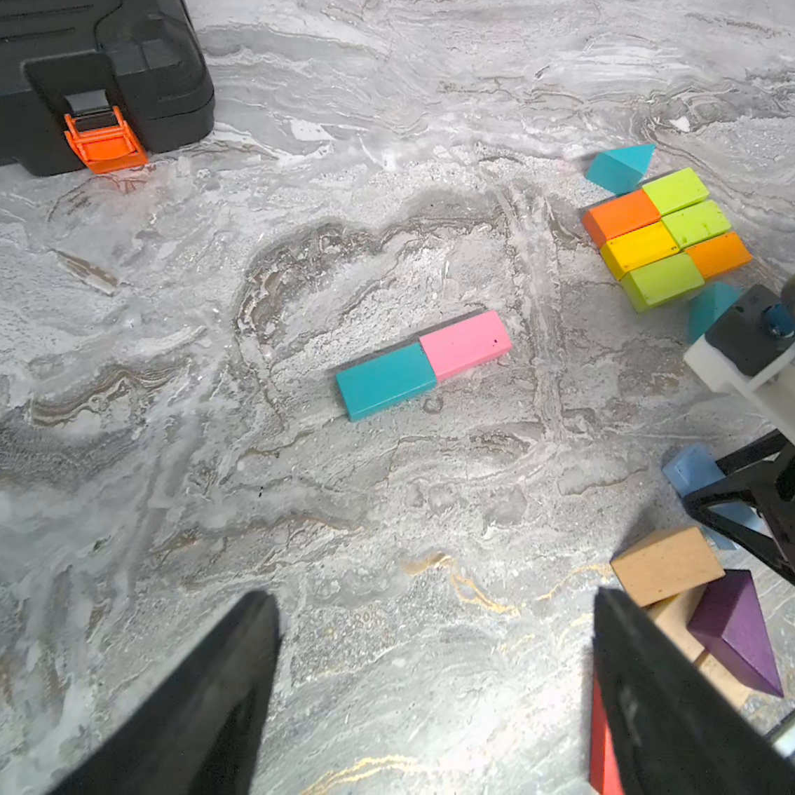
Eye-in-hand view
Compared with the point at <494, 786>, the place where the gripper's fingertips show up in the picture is higher.
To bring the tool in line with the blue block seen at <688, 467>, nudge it right.
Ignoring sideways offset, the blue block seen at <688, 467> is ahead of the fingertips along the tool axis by 19cm.
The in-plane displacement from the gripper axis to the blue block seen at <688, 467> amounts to 17cm to the right and 13cm down.
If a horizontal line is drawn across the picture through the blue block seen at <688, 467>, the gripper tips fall below it.
